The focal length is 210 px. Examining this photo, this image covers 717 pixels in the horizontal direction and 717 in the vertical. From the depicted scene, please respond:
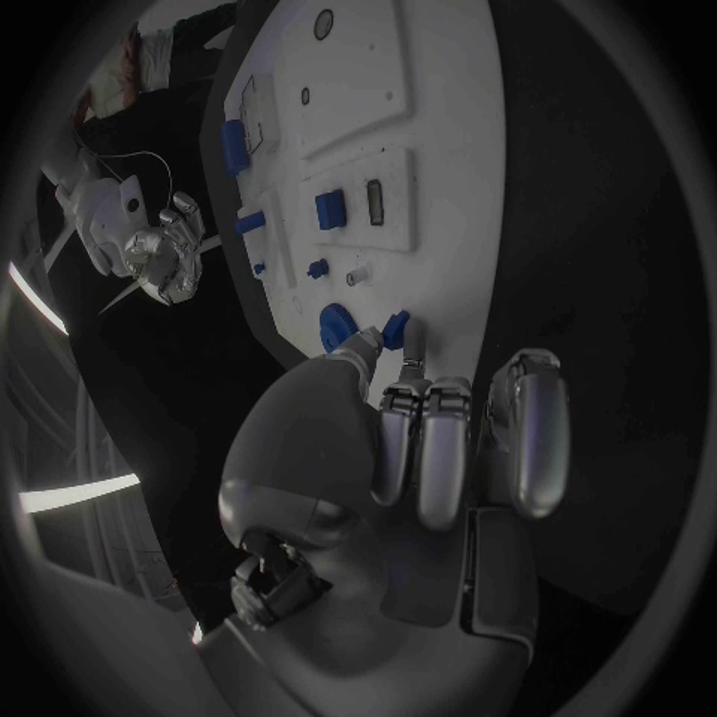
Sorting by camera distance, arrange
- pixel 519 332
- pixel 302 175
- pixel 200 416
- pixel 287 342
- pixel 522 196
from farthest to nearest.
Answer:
pixel 200 416
pixel 287 342
pixel 302 175
pixel 519 332
pixel 522 196

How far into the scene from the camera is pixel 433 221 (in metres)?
0.110

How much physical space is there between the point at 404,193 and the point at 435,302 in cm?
6.2

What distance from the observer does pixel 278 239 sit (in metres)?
0.226

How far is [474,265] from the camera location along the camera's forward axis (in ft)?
0.342

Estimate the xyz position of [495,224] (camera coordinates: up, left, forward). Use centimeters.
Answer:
(5.7, -7.1, 8.6)

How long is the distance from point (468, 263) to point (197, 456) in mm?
1533

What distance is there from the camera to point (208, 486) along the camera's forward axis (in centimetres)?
98.2

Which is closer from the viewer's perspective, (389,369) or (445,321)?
(445,321)

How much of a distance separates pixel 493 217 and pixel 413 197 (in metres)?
0.049

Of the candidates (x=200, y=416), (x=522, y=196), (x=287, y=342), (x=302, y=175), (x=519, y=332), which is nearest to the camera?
(x=522, y=196)

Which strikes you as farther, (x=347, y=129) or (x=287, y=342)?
(x=287, y=342)

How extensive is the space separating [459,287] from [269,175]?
0.247m

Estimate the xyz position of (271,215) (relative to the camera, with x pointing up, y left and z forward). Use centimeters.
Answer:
(14.1, 11.1, 21.3)

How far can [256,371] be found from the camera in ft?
4.095

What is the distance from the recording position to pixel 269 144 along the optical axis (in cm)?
16.3

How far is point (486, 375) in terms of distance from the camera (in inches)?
5.12

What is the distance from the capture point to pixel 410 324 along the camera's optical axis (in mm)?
142

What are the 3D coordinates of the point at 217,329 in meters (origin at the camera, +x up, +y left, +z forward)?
(0.151, 0.916, 1.102)

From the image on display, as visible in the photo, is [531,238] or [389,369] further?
[389,369]

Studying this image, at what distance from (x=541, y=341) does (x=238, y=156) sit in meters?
0.369

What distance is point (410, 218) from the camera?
4.46 inches

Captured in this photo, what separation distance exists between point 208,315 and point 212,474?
31.90 inches
